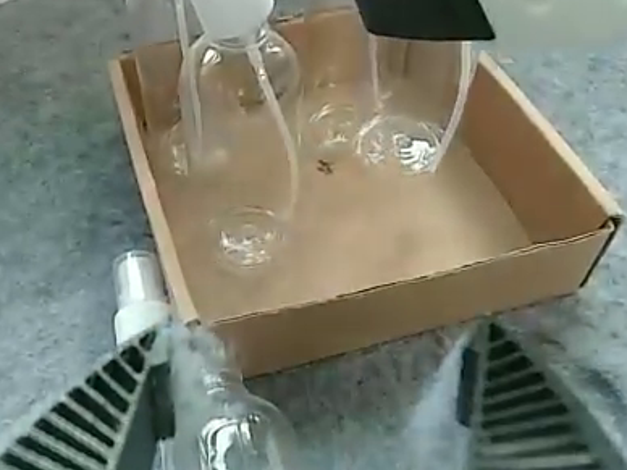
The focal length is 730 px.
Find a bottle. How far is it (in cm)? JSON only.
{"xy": [243, 68], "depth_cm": 22.6}
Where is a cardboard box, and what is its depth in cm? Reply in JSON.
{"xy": [395, 254], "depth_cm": 28.9}
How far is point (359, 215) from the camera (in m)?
0.304
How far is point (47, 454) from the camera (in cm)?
9.7
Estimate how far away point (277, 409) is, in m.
0.249
